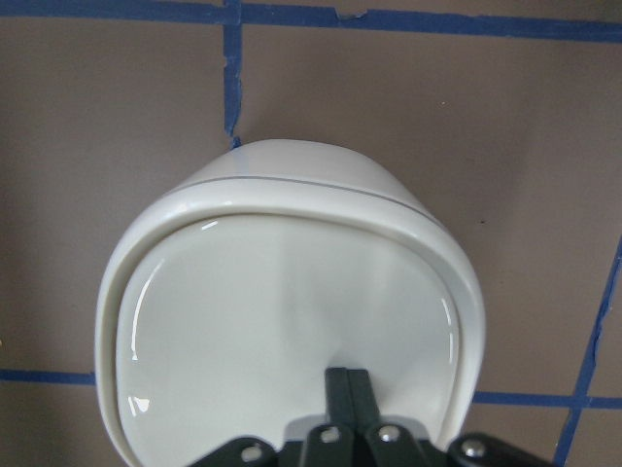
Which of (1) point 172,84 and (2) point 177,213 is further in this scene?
(1) point 172,84

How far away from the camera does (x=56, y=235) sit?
277 mm

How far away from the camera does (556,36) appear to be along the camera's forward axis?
23.6 cm

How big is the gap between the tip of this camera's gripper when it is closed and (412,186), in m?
0.143

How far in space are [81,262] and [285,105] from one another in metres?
0.163

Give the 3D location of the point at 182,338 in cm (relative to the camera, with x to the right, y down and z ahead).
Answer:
(-4.5, 3.6, 15.0)

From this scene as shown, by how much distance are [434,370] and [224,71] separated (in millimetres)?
184

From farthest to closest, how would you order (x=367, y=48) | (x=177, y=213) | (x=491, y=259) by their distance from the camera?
1. (x=491, y=259)
2. (x=367, y=48)
3. (x=177, y=213)

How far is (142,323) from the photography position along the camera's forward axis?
0.486 feet

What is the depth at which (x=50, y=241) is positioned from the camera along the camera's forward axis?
279 mm

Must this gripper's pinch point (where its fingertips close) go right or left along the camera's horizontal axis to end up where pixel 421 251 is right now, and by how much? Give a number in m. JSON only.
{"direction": "right", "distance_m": 0.022}

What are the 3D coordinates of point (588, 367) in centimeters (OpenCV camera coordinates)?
(18.6, 9.4, 30.7)

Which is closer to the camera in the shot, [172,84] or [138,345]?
[138,345]

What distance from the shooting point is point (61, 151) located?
0.849 feet

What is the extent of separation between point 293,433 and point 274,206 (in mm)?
87

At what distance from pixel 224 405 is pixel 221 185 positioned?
0.261 feet

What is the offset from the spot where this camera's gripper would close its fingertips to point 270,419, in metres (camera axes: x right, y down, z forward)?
(-0.028, 0.008, 0.003)

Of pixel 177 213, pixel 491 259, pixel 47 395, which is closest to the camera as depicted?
pixel 177 213

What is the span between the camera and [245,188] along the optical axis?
0.135 m

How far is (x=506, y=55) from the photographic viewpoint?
0.239 m

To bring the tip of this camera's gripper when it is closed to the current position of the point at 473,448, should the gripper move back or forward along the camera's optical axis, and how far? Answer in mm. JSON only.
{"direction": "back", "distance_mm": 56}

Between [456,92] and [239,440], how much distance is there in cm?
20.9

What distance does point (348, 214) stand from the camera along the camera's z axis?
135mm

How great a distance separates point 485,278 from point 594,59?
137mm

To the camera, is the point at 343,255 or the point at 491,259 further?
the point at 491,259

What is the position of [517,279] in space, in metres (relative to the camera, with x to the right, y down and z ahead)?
(0.127, 0.031, 0.285)

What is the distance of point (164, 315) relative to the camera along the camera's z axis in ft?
0.482
